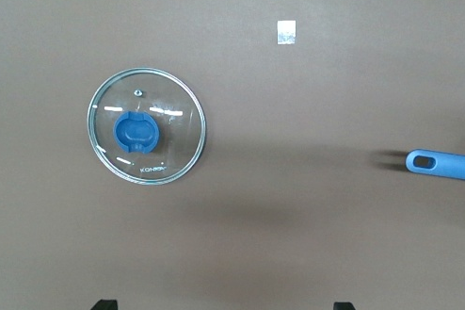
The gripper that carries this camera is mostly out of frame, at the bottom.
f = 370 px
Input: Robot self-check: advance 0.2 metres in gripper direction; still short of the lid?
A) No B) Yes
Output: B
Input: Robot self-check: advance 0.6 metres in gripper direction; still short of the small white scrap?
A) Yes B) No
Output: B
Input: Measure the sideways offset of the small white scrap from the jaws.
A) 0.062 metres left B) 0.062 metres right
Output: B
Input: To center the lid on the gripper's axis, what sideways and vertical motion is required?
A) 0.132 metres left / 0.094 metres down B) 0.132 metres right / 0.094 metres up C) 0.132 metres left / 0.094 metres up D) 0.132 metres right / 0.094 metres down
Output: C
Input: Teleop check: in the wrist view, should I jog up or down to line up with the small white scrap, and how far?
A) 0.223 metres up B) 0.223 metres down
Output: A
